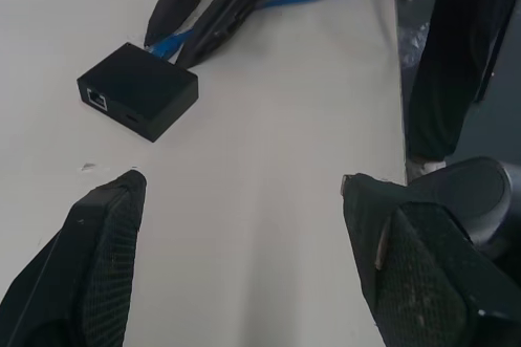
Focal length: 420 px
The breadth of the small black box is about 0.057 m.
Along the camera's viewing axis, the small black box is 0.228 m out.
